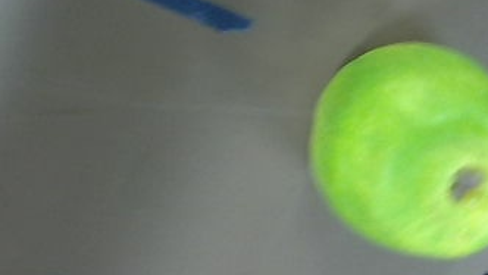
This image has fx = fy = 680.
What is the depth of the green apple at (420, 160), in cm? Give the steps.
Actual size ≈ 8.0 cm
Endpoints: (404, 251), (441, 47)
Apparent size = √((441 − 404)² + (251 − 47)²) = 207 px
Distance from the camera = focal length × actual size ÷ apparent size = 680 × 8.0 ÷ 207 = 26.3 cm
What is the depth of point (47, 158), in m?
0.29
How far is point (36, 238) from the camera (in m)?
0.30
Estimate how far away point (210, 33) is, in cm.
28.3
